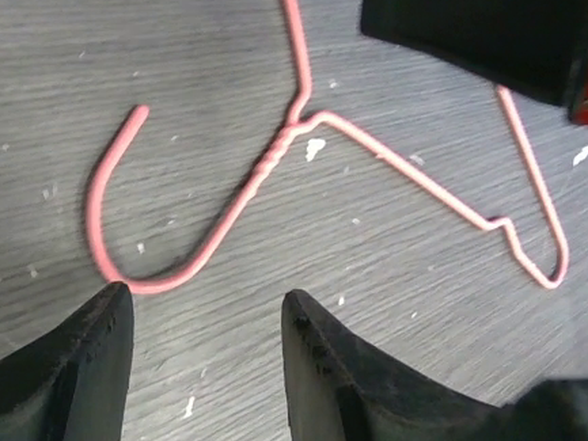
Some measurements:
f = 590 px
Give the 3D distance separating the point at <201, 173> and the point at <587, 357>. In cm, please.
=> 32.2 cm
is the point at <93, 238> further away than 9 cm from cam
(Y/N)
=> Y
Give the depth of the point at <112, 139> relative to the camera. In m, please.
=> 0.171 m
